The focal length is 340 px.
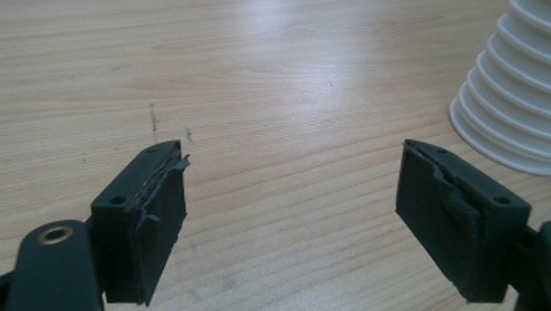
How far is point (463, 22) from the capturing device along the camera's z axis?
38.3cm

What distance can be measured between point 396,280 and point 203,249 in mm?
92

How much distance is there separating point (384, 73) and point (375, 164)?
0.113 m

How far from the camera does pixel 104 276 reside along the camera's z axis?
0.225 ft

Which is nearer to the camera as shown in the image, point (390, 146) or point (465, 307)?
point (465, 307)

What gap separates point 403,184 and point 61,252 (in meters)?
0.087

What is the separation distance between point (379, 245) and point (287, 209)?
0.050 meters

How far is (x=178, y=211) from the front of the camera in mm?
93

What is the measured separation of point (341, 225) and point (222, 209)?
0.208ft

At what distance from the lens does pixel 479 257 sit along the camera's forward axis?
0.071 meters

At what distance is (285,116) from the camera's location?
238mm

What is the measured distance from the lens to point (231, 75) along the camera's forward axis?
0.879 feet

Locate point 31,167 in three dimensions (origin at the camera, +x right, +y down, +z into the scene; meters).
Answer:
(-0.140, 0.007, 0.184)

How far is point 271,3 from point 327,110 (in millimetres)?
192

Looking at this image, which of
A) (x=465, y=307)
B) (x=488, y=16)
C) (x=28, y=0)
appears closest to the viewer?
(x=465, y=307)

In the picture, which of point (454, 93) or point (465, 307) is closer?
point (465, 307)

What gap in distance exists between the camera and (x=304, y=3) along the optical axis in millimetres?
381

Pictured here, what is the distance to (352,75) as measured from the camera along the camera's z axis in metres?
0.284

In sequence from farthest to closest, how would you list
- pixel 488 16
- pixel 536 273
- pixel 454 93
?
1. pixel 488 16
2. pixel 454 93
3. pixel 536 273

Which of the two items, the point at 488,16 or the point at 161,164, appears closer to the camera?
the point at 161,164

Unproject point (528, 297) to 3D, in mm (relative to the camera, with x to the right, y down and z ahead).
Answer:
(47, 27, 66)

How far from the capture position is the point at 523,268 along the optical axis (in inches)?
2.66

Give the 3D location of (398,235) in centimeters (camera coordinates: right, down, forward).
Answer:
(6.3, 4.2, 17.9)
